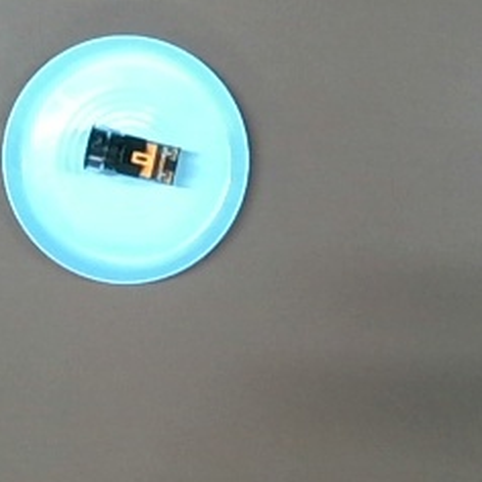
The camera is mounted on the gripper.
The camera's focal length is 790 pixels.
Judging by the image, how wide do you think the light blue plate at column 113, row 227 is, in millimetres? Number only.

185

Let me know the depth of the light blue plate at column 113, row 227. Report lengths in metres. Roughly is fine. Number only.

0.61

